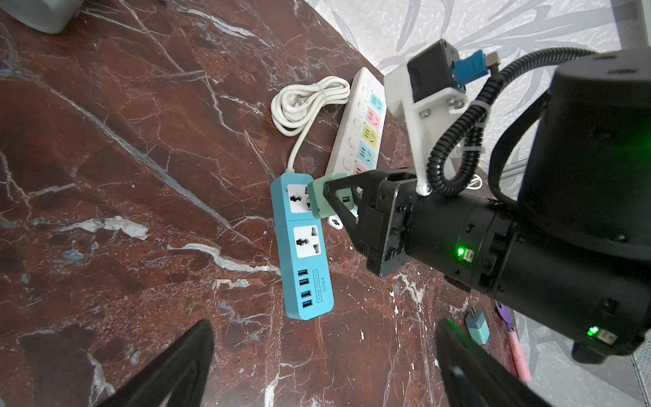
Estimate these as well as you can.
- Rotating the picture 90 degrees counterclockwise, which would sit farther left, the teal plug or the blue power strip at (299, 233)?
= the blue power strip
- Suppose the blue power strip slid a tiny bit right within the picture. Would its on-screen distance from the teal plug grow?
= no
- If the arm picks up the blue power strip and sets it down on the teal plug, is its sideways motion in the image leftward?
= no
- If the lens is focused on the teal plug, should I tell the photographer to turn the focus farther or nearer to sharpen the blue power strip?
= nearer
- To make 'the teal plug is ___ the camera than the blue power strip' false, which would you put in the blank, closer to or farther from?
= closer to
